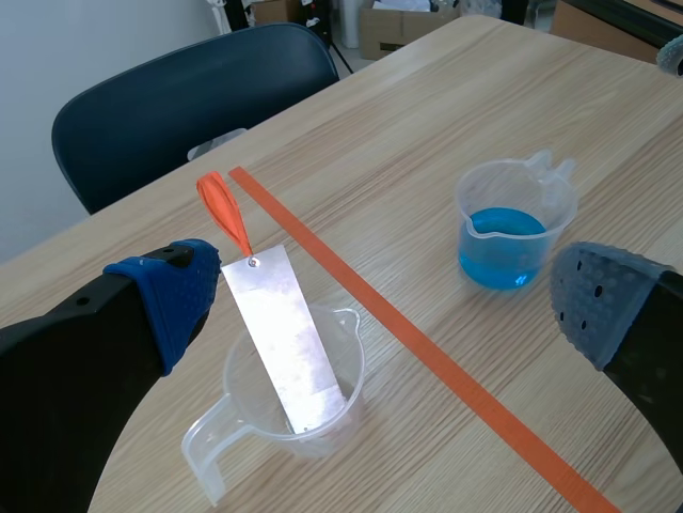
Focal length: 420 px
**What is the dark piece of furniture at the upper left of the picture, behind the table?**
A dark blue chair

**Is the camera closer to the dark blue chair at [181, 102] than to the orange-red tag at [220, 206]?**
No.

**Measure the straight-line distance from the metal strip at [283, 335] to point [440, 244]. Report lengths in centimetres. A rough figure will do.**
Close to 20cm.

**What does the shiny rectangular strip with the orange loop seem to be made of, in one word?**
Metal

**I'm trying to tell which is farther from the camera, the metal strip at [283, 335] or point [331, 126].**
My answer is point [331, 126].

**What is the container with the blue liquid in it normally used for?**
It is normally used for holding, measuring and pouring liquids.

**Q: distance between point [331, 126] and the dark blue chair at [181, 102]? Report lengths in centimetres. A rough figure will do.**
24cm or so.

